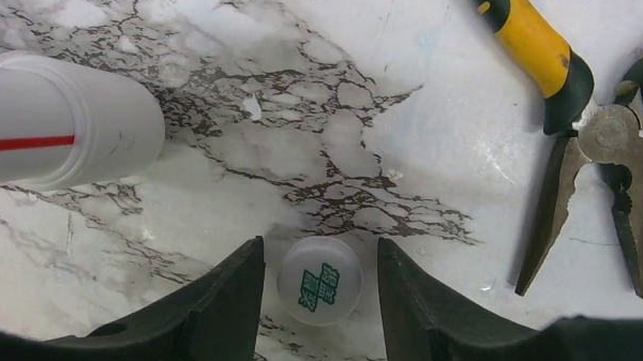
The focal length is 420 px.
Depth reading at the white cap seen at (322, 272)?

Roughly 5.5 in.

